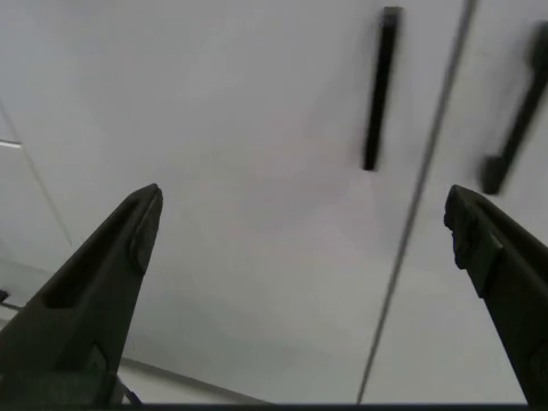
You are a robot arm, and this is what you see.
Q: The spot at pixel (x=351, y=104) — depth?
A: Maybe 10.3 in.
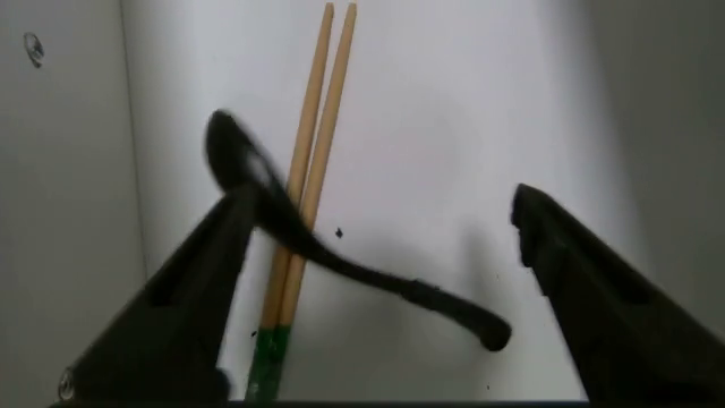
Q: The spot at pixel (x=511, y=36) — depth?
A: Maybe 7.3 in.
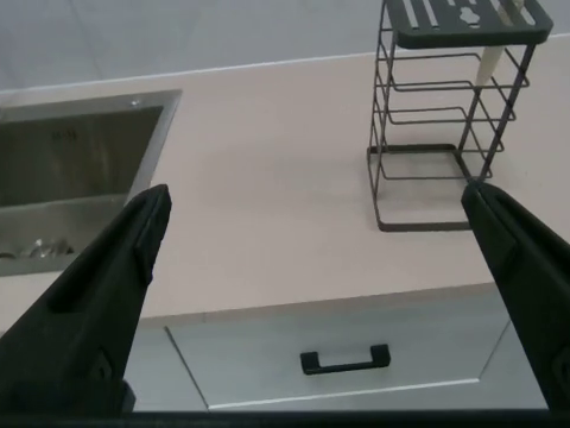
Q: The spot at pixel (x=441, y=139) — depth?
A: Maybe 20.8 in.
